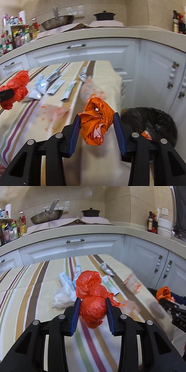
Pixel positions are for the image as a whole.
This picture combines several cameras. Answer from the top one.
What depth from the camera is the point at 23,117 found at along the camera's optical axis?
199 millimetres

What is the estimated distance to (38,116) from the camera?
203 millimetres

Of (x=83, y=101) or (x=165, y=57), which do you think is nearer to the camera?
(x=83, y=101)

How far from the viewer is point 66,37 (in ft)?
1.68

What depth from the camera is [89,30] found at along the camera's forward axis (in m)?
0.49

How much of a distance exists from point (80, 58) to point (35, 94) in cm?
43.4

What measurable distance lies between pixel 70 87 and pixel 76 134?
0.20 meters

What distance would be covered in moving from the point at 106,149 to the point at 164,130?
1.253 ft

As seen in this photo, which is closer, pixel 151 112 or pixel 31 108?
pixel 31 108

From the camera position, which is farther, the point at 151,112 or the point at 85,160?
the point at 151,112

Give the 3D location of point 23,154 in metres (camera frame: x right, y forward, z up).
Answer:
(-0.053, 0.049, -0.046)

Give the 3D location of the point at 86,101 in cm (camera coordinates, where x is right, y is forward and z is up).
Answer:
(-1.5, 21.6, -1.8)

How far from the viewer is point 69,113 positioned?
0.668ft

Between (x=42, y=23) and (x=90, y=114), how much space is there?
0.92 metres

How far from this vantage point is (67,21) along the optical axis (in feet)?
2.14

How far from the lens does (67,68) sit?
1.477 ft

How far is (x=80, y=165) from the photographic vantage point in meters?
0.11
